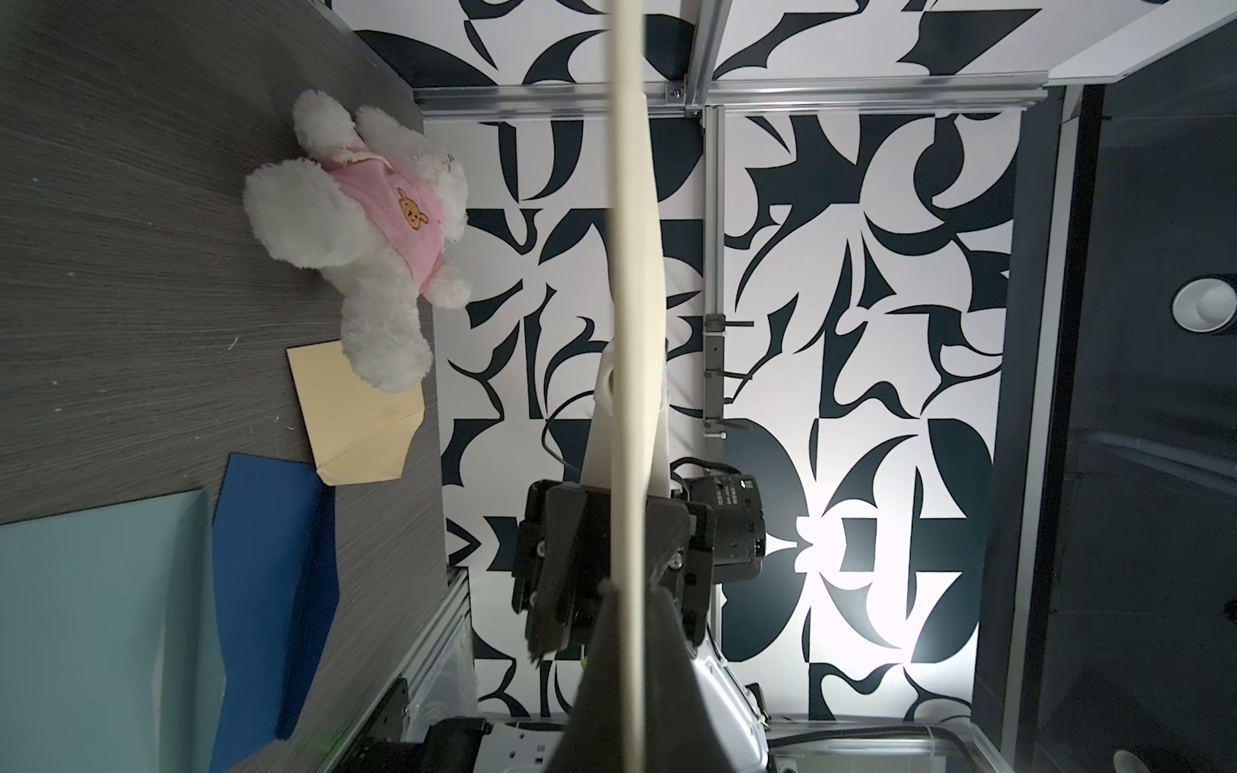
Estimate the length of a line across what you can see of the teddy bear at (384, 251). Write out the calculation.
Actual span: about 23.2 cm
Opposite edges: (256, 170), (465, 303)
Apparent span = sqrt((465 - 256)^2 + (303 - 170)^2) = 248 px
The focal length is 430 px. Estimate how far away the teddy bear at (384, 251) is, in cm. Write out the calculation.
Depth = focal length * actual span / apparent span = 430 * 23.2 / 248 = 40.2 cm
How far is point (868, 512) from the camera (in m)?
0.753
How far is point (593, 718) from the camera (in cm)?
6.2
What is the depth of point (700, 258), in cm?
71.8
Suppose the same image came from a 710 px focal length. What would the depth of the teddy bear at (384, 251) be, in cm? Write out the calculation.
Depth = focal length * actual span / apparent span = 710 * 23.2 / 248 = 66.4 cm
